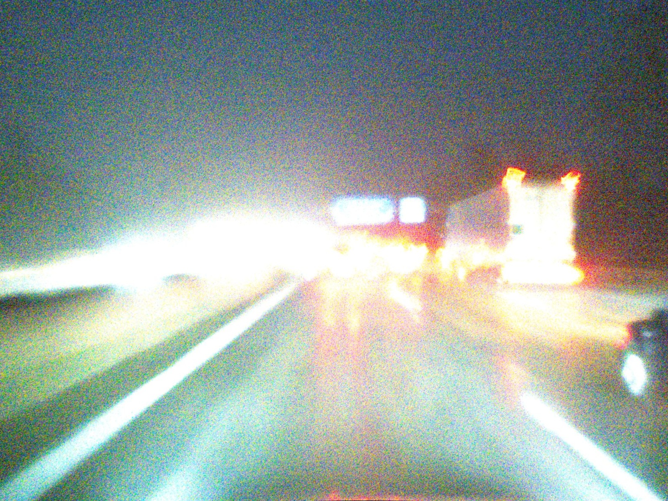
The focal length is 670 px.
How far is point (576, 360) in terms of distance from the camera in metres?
9.21

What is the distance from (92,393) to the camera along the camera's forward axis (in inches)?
288

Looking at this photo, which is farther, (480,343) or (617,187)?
(617,187)

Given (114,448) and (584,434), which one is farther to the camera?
(584,434)

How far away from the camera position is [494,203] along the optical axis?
2491 centimetres

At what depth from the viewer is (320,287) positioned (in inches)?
1164

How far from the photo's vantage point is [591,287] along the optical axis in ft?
80.6

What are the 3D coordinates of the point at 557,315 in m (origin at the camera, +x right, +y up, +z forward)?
(8.32, -2.32, 24.75)

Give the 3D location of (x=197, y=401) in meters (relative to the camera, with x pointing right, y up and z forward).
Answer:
(-1.37, -1.44, 6.85)

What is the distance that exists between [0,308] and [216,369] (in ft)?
8.46

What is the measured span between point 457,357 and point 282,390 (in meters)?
3.31

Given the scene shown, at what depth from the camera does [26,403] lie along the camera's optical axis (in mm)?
6315

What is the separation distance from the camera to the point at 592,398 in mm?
6921

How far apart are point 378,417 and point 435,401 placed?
33.0 inches

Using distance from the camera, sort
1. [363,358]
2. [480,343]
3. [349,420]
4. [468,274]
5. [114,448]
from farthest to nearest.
1. [468,274]
2. [480,343]
3. [363,358]
4. [349,420]
5. [114,448]

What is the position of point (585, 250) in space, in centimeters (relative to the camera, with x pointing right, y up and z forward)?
(937, 1, 2479)

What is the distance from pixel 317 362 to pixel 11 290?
4.37 meters

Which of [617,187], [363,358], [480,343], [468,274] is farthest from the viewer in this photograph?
[468,274]

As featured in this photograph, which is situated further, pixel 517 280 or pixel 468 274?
pixel 468 274

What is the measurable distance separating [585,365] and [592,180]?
17115mm

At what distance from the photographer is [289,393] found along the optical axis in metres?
7.22

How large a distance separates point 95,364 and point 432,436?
14.7 ft

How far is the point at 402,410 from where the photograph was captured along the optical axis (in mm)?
6508
